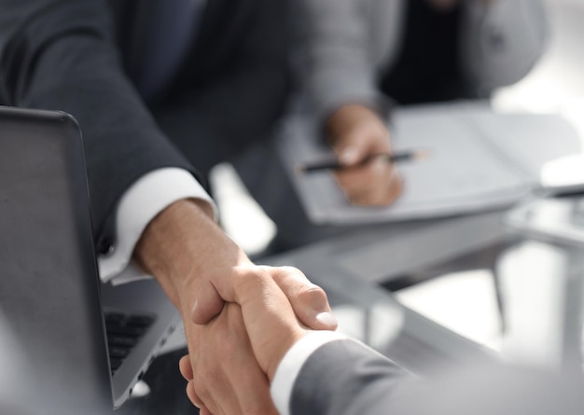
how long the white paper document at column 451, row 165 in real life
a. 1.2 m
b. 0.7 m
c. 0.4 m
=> c. 0.4 m
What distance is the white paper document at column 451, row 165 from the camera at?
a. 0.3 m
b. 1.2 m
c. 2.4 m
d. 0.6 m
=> b. 1.2 m
